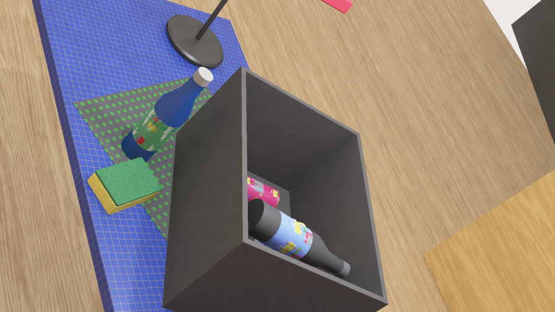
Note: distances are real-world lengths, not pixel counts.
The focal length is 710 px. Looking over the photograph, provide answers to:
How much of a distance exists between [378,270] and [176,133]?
49.6 centimetres

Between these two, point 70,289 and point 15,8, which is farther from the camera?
point 15,8

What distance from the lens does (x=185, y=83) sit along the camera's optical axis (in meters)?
1.22

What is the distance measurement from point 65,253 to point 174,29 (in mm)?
713

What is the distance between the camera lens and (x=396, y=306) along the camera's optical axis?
2.76 metres

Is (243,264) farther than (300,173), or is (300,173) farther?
(300,173)

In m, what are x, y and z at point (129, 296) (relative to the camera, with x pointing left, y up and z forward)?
(0.236, -0.223, 1.135)

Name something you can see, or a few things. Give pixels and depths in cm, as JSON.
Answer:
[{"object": "sponge", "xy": [124, 185], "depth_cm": 121.7}, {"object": "bottle", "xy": [165, 117], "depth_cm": 124.0}]

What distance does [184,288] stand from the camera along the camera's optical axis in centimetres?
112.9

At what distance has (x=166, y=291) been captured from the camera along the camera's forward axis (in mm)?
1175

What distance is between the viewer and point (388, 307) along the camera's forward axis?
272.3 cm

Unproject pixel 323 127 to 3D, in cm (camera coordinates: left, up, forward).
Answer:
(-9.1, 5.7, 142.7)

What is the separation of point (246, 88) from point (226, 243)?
371mm

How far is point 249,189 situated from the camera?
140.3 cm

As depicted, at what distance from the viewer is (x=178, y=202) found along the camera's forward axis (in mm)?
1286

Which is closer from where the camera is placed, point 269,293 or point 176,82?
point 269,293

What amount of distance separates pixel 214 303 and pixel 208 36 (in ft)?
2.44

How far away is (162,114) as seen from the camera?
1.24 metres
